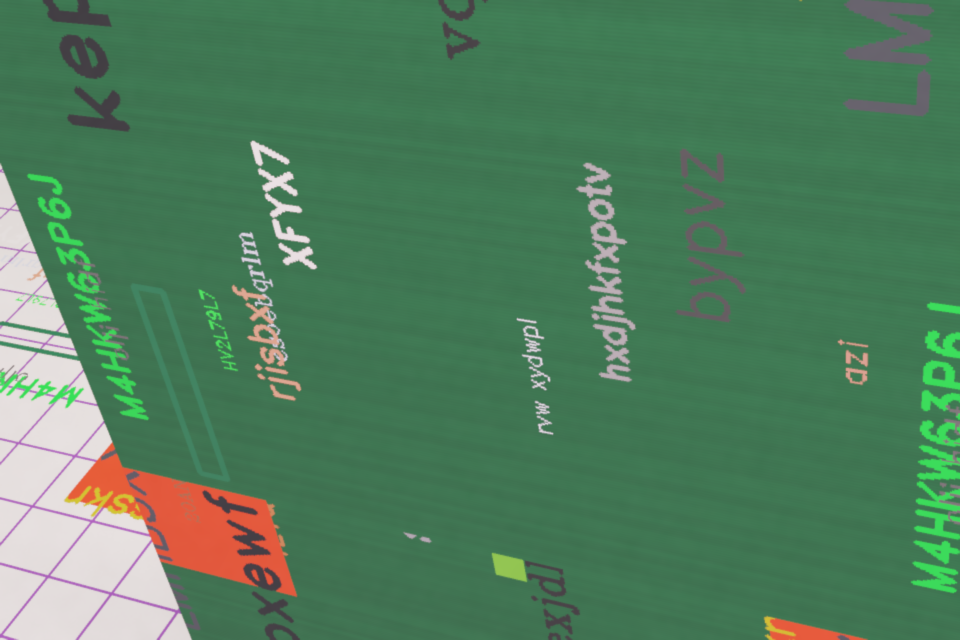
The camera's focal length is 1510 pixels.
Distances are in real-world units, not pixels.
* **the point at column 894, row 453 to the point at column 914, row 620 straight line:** 4 centimetres
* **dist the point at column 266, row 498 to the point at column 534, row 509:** 7 centimetres
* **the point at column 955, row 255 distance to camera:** 23 centimetres
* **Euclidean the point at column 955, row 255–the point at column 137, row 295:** 17 centimetres
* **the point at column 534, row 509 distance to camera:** 30 centimetres
